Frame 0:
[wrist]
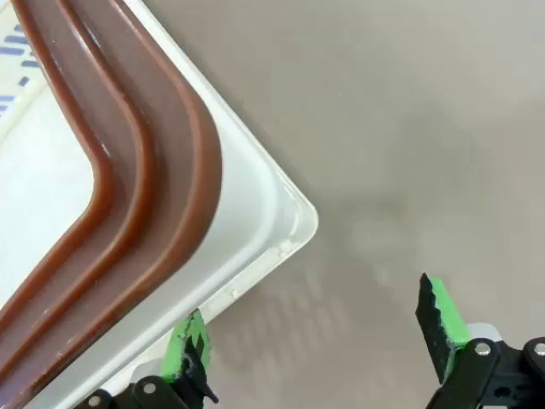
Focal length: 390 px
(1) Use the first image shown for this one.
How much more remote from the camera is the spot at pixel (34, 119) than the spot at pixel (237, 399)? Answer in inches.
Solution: 2.0 inches
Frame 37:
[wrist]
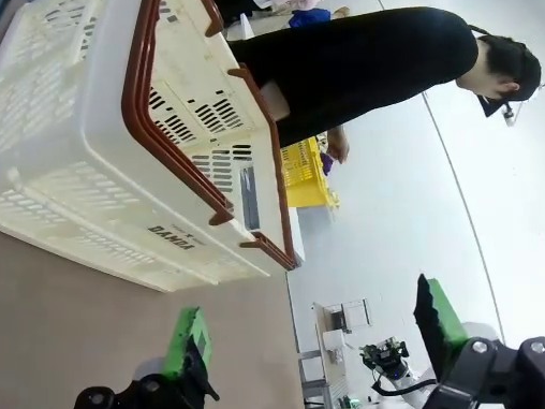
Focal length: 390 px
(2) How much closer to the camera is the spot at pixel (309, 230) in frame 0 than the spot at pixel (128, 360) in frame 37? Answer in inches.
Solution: 7.9 inches
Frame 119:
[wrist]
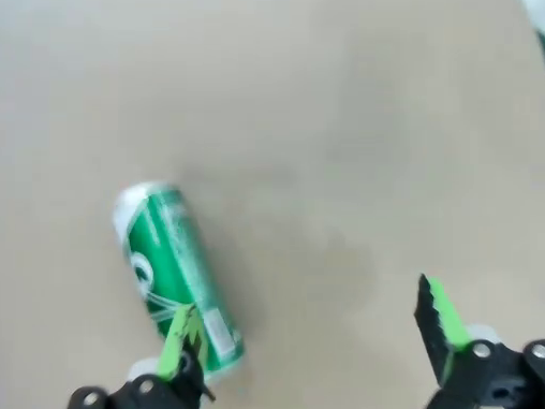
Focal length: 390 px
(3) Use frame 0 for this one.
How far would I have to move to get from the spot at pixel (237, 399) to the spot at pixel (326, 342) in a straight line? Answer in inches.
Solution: 2.9 inches
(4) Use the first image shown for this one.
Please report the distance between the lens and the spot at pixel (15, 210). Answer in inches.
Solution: 11.4 inches
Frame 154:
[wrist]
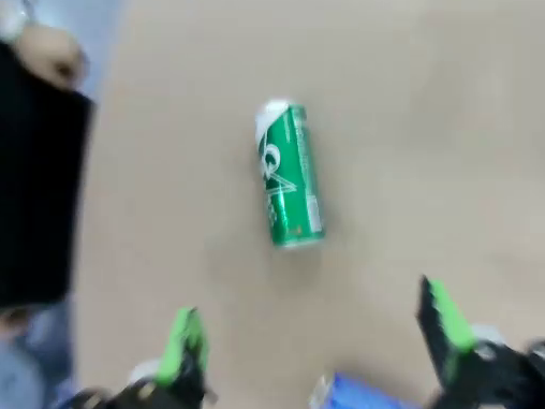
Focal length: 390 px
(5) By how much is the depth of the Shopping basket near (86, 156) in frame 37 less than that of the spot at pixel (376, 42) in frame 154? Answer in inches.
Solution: 7.4 inches
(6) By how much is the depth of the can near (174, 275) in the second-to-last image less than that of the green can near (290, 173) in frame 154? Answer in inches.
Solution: 4.4 inches
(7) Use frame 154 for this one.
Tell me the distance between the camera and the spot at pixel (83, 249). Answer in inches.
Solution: 16.2 inches
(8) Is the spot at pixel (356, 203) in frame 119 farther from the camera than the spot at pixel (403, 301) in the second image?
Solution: no
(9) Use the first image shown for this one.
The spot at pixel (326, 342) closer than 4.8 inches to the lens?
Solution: no
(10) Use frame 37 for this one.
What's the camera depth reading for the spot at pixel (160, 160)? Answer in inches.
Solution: 9.2 inches
